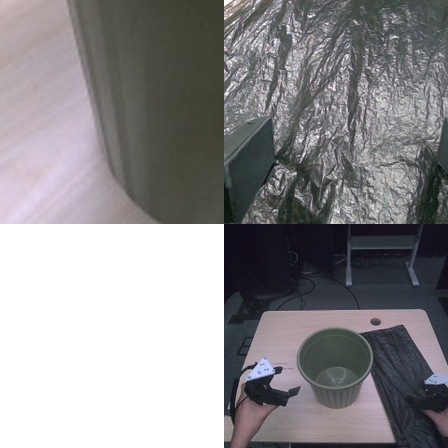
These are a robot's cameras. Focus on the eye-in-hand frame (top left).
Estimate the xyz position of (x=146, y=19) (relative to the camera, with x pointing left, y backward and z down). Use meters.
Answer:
(-0.010, -0.138, -0.026)

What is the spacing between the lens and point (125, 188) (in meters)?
0.267

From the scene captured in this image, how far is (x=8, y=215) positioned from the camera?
0.882 ft

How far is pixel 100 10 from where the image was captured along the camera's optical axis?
0.498ft

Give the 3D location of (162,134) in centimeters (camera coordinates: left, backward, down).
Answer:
(-1.9, -18.4, 0.8)

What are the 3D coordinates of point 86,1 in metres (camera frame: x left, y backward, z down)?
(0.008, -0.156, -0.034)

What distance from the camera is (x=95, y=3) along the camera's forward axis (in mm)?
151

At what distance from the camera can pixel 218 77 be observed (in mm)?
141

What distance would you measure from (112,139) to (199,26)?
11.2cm

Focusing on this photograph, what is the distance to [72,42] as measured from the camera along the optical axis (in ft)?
1.125

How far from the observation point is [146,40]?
0.145 m

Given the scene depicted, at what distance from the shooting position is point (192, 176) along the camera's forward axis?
0.647ft

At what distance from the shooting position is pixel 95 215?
26.7 cm

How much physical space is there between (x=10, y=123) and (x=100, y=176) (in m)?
0.065
